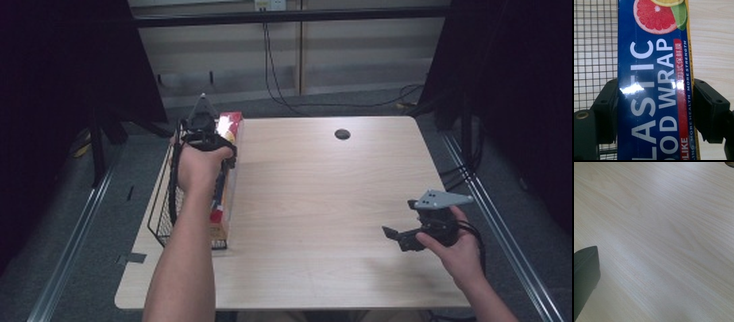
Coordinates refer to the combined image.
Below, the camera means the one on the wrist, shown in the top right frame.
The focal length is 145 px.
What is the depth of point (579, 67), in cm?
26.8
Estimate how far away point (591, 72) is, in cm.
27.0
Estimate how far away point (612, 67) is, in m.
0.276
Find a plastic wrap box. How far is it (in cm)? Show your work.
Pixel: (655, 66)
Edges: (617, 80), (690, 80)
Size in the image = 690 - 617 = 73 px
Real size ≈ 3.9 cm
Distance from the camera = focal length · real size / size in the image = 145 · 3.9 / 73 = 7.7 cm
